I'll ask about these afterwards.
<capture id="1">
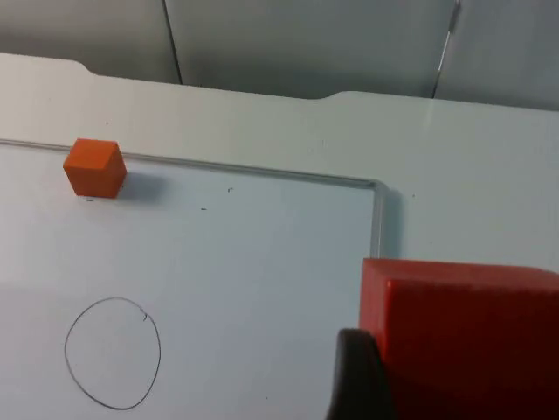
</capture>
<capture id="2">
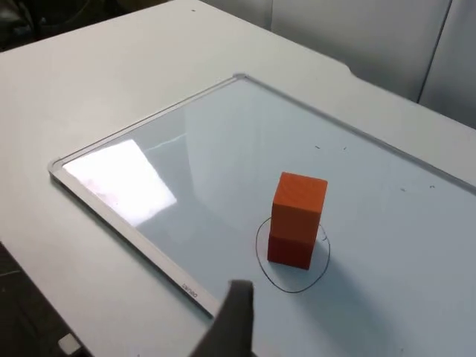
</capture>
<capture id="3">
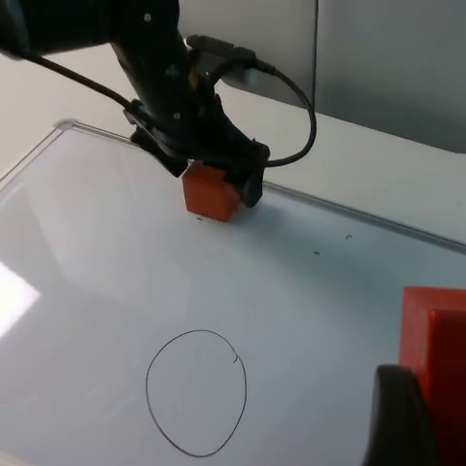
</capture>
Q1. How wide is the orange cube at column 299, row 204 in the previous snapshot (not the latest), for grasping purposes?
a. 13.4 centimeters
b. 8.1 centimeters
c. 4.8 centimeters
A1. c. 4.8 centimeters

